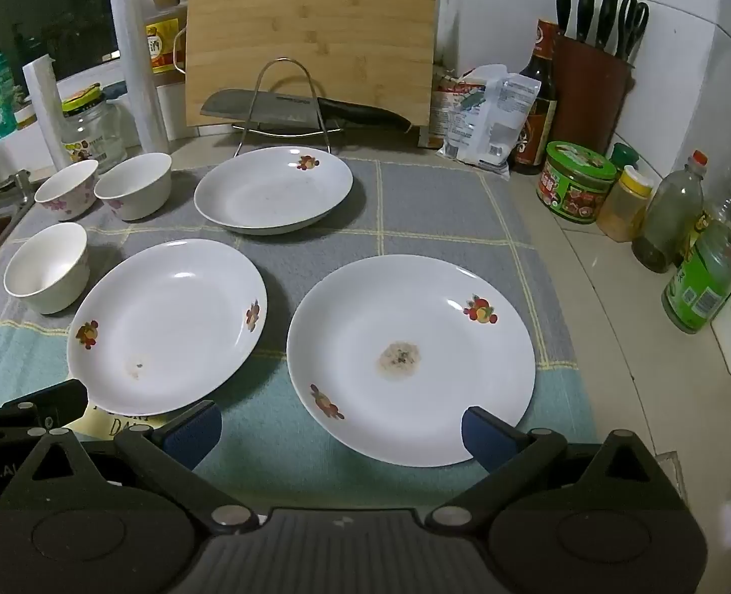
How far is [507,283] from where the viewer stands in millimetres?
343

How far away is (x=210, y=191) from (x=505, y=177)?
1.302ft

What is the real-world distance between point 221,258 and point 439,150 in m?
0.369

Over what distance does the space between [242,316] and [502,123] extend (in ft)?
1.374

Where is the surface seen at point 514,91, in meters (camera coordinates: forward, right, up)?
(0.420, 0.204, 0.278)

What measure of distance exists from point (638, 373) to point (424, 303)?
0.715ft

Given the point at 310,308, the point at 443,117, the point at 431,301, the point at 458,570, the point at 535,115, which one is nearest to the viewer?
the point at 458,570

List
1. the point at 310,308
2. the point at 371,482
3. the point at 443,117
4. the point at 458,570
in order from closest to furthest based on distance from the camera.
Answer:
the point at 458,570, the point at 371,482, the point at 310,308, the point at 443,117

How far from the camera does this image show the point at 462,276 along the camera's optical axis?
30.7 cm

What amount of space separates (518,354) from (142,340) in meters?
0.303

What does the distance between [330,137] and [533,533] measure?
0.591 m

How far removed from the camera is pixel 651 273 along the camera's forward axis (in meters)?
0.376

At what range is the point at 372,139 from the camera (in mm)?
553

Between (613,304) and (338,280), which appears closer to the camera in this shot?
(338,280)

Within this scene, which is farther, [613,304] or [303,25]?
[303,25]

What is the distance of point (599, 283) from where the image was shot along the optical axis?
35.4 cm

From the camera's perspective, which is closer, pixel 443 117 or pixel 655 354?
pixel 655 354

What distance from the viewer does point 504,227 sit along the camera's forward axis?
40.5cm

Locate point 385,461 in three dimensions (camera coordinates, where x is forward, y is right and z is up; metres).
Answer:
(0.202, 0.013, -0.095)

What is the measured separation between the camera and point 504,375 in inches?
10.03

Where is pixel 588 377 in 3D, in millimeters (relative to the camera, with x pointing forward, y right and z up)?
(272, 191, -65)

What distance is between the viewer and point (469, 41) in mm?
470

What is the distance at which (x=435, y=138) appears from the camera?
525 millimetres
